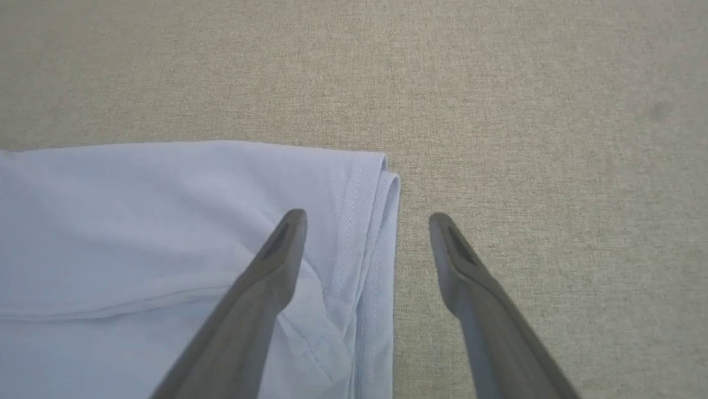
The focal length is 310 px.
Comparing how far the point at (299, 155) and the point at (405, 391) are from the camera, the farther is the point at (299, 155).
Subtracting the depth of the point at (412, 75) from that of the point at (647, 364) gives -59 mm.
